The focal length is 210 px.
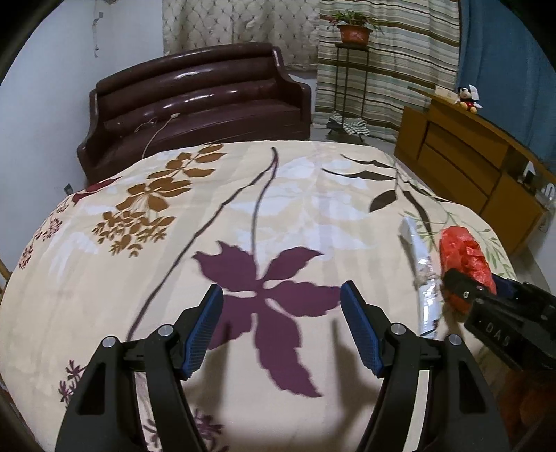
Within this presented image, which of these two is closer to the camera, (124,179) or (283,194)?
(283,194)

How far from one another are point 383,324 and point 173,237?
19.4cm

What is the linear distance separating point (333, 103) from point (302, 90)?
55.1 centimetres

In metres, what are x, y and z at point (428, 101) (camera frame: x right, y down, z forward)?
(1.334, -1.205, 1.303)

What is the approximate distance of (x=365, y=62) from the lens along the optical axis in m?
1.319

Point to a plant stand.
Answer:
(352, 47)

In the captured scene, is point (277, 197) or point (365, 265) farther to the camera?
point (277, 197)

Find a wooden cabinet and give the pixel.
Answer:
(469,163)

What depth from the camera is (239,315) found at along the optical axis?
0.142 meters

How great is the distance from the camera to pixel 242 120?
1366 millimetres

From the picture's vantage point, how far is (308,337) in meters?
0.131

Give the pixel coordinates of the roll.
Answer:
(422, 275)

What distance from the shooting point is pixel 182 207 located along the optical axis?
0.749 feet

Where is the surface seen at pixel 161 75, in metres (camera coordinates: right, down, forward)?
(-1.069, -1.402, 1.268)

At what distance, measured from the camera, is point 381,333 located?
7.4 cm

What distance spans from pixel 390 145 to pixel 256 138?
1314mm

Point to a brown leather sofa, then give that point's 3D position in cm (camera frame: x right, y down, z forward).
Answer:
[195,104], at (-73.7, -109.9, 146.8)

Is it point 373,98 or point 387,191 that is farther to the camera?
point 373,98

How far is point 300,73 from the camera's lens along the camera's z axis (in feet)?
5.844

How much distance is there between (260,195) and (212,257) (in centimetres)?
9.7

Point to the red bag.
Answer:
(464, 252)

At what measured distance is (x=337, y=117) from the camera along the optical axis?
1.689 metres
